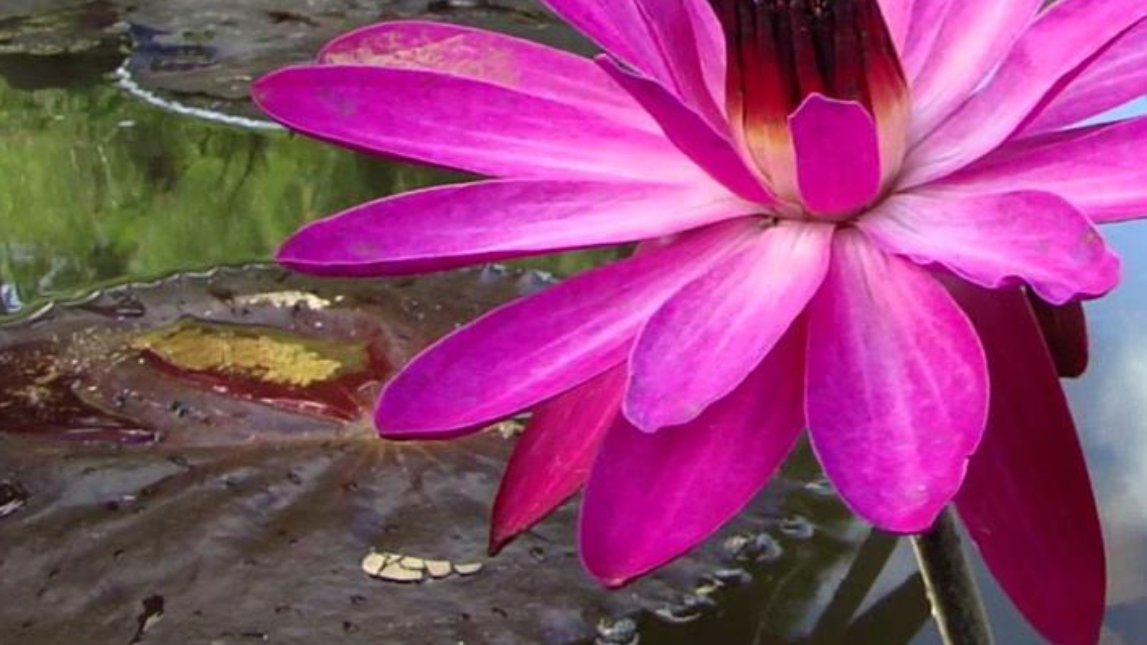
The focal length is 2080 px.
Input: What is the distance between the camera and the water lily petal near (497, 221) (centimetres)?
Output: approximately 33.4 cm
Input: How much distance separates the camera from the floating lily pad near (289, 31) (centimetres)?
Output: approximately 65.7 cm
